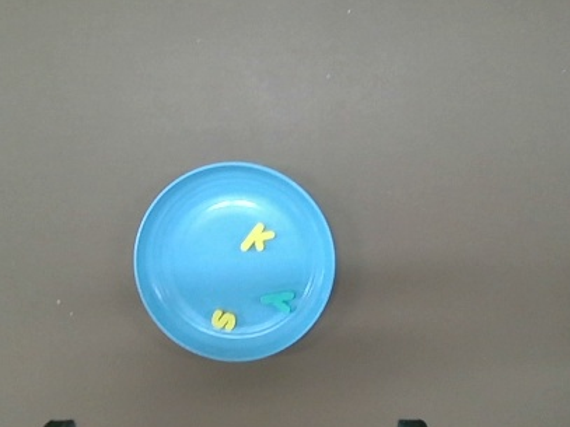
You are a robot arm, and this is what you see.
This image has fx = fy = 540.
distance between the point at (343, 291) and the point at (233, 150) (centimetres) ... 18.2
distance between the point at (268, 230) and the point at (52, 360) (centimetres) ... 26.8
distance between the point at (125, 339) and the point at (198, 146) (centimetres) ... 21.5
